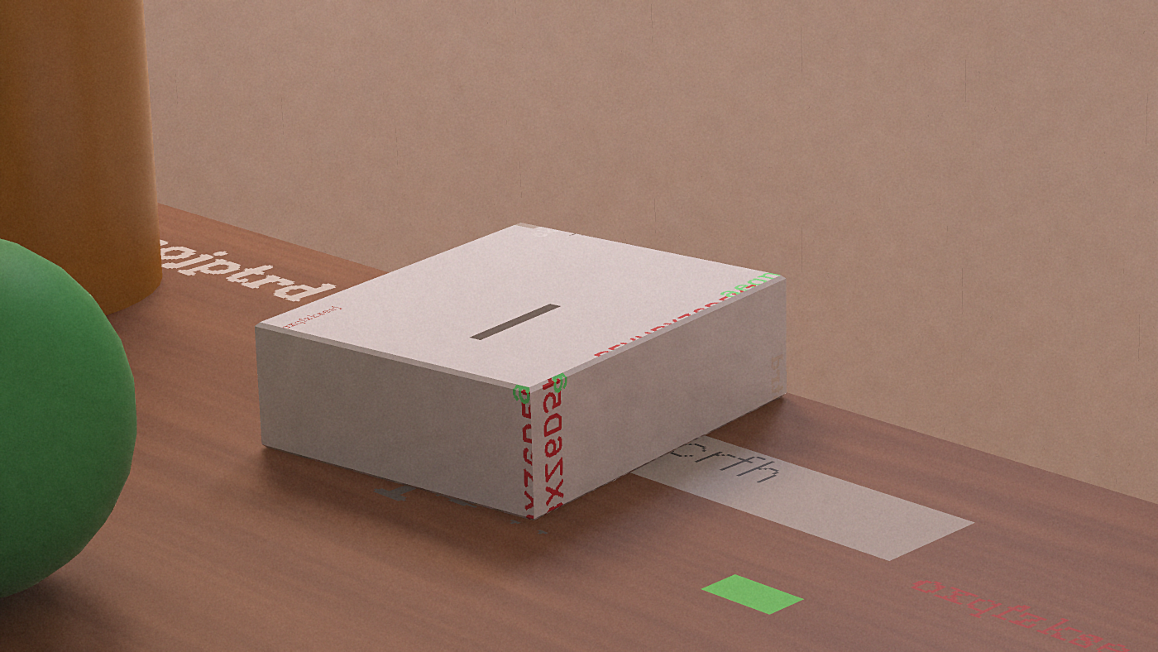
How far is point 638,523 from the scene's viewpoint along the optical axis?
58.4cm

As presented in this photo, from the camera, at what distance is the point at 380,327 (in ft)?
2.01

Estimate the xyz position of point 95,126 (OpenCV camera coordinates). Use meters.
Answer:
(-0.110, -0.045, 0.698)

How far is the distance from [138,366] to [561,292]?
0.10m

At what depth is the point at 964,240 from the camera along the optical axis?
93.9 centimetres

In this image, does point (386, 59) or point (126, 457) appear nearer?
point (126, 457)

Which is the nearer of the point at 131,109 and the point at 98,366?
the point at 98,366

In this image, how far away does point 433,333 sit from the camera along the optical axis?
60.9 centimetres

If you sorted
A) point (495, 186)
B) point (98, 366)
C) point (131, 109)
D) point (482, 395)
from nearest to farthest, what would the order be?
point (98, 366) → point (482, 395) → point (131, 109) → point (495, 186)

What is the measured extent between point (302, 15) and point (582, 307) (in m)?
0.55

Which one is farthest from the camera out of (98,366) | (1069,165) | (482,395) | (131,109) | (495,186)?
(495,186)

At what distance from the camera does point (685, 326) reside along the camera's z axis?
0.61 meters

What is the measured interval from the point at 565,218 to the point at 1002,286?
191 millimetres

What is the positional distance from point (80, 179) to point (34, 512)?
0.18 meters

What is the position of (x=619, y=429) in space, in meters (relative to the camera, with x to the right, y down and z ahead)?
(0.008, 0.020, 0.602)

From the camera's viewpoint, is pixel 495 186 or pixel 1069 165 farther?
pixel 495 186

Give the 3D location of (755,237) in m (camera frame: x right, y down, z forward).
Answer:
(0.058, -0.029, 1.003)

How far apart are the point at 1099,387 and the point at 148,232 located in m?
0.32

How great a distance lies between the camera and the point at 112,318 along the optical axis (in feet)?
2.33

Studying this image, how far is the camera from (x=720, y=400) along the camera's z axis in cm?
62.8

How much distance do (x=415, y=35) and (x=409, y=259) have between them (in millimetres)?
86

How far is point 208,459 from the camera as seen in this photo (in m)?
0.62

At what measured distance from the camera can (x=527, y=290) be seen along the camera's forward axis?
0.63 metres
